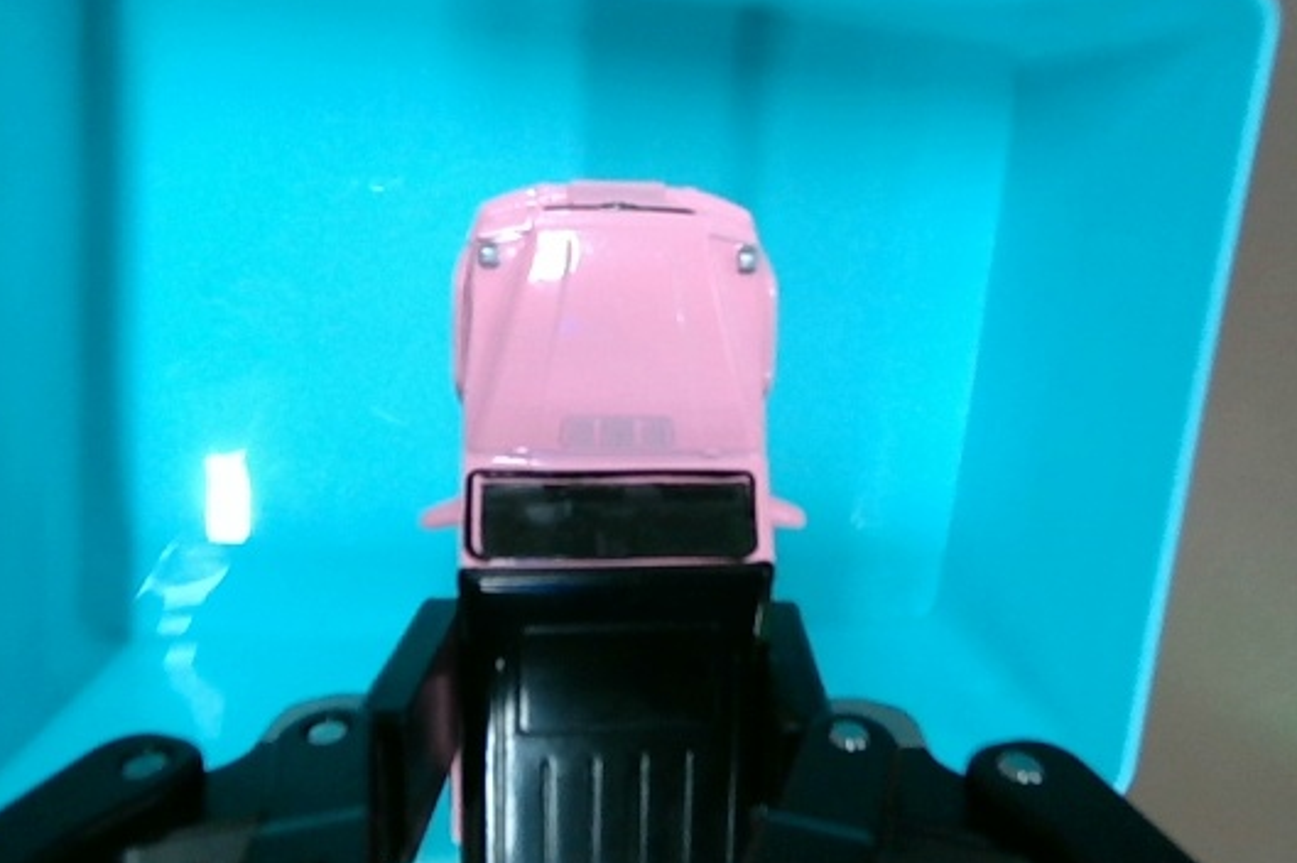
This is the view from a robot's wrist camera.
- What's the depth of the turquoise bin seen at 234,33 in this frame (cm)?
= 28.5
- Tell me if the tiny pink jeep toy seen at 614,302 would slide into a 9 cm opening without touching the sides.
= yes
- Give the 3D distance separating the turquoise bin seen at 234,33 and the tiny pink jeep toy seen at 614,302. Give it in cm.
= 19.9
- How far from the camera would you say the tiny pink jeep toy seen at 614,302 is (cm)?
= 15.3
